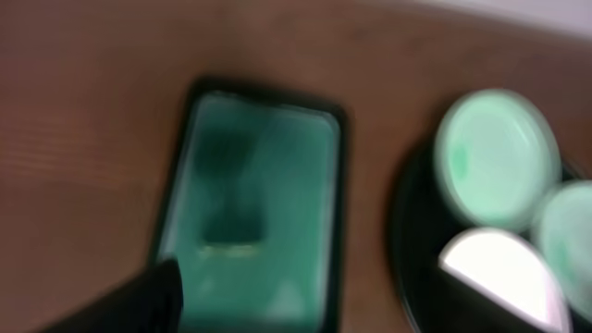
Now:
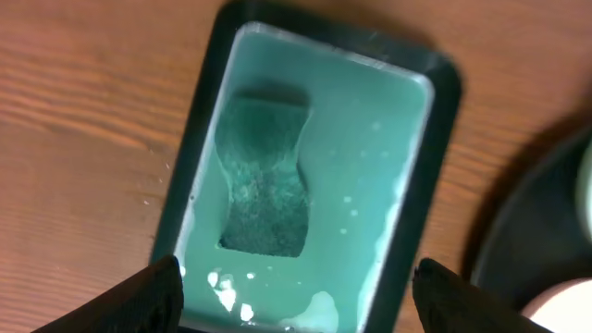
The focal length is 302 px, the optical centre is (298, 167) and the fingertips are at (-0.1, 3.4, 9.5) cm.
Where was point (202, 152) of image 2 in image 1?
[181, 181]
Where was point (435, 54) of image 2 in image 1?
[330, 99]
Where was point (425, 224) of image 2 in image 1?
[349, 217]
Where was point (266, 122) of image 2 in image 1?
[228, 151]
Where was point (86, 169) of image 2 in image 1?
[81, 211]
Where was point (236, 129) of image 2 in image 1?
[206, 158]
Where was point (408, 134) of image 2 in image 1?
[325, 155]
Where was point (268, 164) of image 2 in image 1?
[232, 180]
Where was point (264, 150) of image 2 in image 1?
[228, 171]
